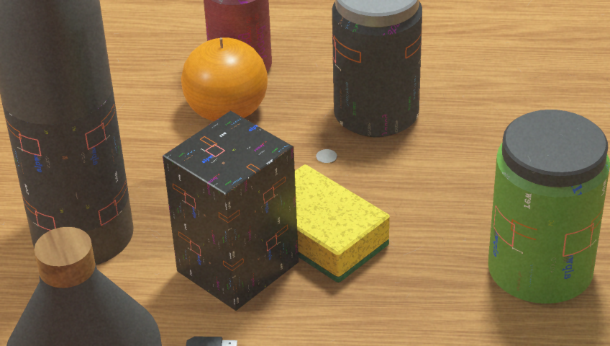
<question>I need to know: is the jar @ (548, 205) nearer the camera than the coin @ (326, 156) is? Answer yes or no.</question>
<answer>yes</answer>
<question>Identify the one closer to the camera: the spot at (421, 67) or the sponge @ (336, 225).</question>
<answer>the sponge @ (336, 225)</answer>
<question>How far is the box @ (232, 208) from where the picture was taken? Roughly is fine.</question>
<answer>104 cm</answer>
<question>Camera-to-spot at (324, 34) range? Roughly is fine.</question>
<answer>140 cm</answer>
